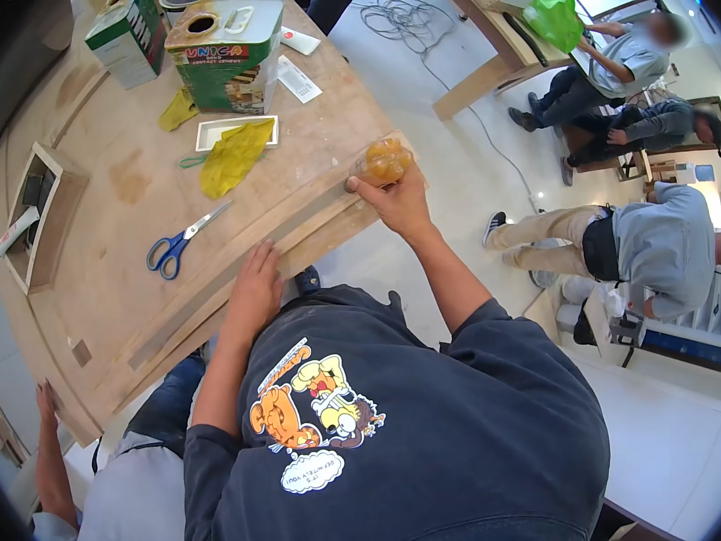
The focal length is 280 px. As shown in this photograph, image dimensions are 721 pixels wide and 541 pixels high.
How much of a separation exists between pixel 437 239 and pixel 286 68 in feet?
1.583

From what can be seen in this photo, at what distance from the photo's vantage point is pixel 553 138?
1773 millimetres

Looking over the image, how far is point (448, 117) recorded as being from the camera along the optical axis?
4.753ft

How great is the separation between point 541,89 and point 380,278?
2.071m

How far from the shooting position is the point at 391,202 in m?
0.375

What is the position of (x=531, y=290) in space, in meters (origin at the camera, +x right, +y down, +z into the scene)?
(1.223, 0.143, 1.722)

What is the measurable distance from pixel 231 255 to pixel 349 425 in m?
0.358

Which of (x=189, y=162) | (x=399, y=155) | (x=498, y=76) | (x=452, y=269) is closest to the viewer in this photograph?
(x=399, y=155)

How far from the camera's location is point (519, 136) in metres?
1.625

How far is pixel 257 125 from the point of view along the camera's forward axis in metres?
0.447

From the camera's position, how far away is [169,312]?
0.428 m

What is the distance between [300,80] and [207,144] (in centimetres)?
23.4

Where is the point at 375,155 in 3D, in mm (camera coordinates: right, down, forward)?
(17, -140, 317)

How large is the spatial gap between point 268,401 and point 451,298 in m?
0.275

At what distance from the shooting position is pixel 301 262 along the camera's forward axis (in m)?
0.518

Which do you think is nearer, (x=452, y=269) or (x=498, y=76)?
(x=452, y=269)

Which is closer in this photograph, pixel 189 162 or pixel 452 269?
pixel 452 269

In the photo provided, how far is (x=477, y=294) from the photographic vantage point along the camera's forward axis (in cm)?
37.7

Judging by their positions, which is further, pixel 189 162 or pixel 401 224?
pixel 189 162

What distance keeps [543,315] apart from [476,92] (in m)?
1.560

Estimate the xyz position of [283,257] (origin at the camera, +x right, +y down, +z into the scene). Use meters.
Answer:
(-0.144, -0.025, 0.503)

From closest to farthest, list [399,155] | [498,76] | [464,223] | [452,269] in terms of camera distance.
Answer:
[399,155] → [452,269] → [498,76] → [464,223]

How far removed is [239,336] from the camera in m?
0.366
